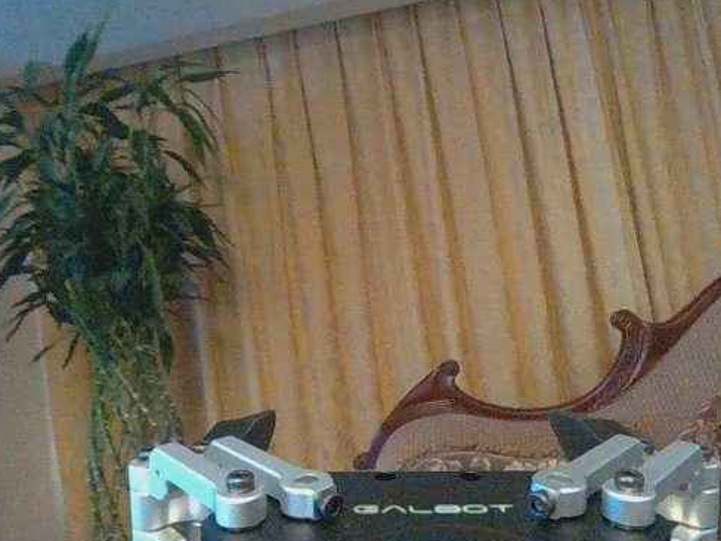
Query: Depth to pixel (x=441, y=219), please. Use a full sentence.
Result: The z-distance from the camera to pixel (x=441, y=219) is 2.38 m.
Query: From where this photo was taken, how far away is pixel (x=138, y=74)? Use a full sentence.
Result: The camera is separated from pixel (x=138, y=74) by 2.66 m.
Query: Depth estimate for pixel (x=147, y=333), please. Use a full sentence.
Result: The scene depth at pixel (x=147, y=333) is 1.93 m.
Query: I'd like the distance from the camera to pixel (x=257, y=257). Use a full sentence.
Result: In this image, the depth of pixel (x=257, y=257) is roughly 2.52 m.
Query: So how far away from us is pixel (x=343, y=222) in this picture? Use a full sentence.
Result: Along the camera's viewing axis, pixel (x=343, y=222) is 2.47 m out.
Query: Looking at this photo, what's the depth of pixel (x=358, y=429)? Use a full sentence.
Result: The camera sees pixel (x=358, y=429) at a depth of 2.41 m.
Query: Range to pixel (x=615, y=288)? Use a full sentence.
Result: From the viewpoint of this photo, pixel (x=615, y=288) is 2.21 m away.
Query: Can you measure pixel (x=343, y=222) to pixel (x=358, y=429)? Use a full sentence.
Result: The straight-line distance between pixel (x=343, y=222) and pixel (x=358, y=429) is 0.87 m.
